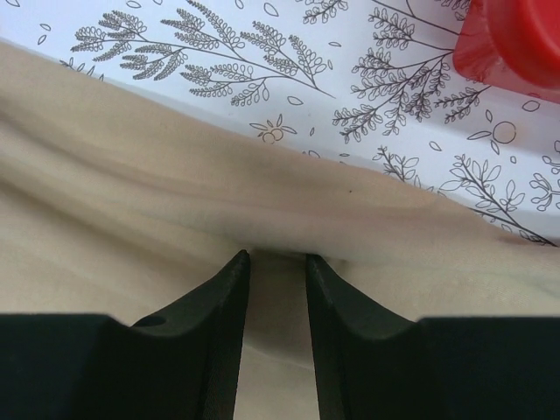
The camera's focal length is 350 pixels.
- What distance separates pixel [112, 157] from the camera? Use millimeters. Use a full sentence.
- The range from the camera to pixel [112, 157] is 154 mm.
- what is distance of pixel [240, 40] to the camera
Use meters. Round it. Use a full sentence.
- Looking through the camera, pixel [240, 40] is about 0.14 m away.
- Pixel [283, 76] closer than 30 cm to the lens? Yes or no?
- Yes
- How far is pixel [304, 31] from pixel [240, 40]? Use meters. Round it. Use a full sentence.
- Between pixel [304, 31] and pixel [240, 40], the distance is 0.03 m.
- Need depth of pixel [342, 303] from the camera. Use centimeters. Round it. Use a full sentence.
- Measured from the camera, pixel [342, 303] is 9 cm away.
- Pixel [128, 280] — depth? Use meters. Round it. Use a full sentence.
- The camera sees pixel [128, 280] at a depth of 0.16 m.
